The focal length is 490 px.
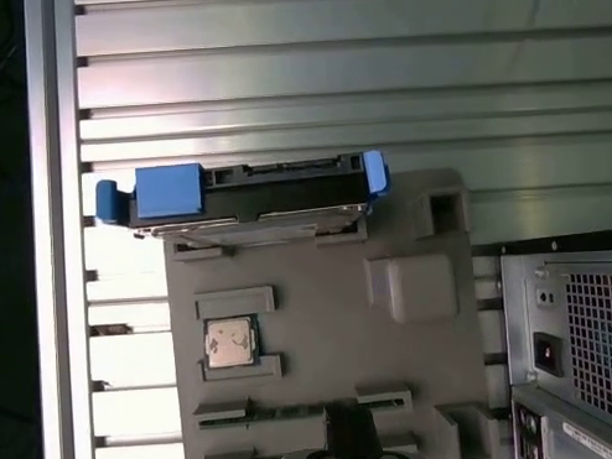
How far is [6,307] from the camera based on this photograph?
3.608 feet

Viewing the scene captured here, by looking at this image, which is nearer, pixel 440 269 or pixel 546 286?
pixel 440 269

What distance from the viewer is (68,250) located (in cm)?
35.3

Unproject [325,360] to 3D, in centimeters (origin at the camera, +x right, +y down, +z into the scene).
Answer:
(1.4, 9.2, 34.2)

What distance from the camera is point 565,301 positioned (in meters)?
0.288

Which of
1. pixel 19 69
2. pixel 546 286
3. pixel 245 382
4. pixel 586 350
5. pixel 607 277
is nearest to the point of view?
pixel 607 277

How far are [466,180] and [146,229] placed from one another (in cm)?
24.2

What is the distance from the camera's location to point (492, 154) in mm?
360

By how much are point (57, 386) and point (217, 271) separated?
141mm

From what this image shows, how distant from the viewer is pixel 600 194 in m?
0.358

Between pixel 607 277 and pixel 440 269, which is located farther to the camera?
pixel 607 277

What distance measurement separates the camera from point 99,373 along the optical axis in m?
0.348

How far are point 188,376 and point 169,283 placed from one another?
0.066 m

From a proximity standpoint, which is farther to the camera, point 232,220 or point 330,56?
point 330,56

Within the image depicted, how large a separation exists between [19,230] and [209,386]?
975mm

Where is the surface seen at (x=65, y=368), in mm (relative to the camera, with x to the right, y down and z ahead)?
(-173, 100, 349)

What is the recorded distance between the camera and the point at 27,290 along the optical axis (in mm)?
1104

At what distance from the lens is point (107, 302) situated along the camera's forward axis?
0.353m

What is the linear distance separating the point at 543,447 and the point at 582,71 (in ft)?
0.885

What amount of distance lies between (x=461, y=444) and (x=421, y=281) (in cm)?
17.1

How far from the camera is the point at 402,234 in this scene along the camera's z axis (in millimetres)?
348

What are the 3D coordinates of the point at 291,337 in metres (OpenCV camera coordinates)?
(-0.010, 0.076, 0.343)

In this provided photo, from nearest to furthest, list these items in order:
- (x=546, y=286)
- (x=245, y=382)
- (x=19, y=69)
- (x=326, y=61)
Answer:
(x=546, y=286) < (x=245, y=382) < (x=326, y=61) < (x=19, y=69)
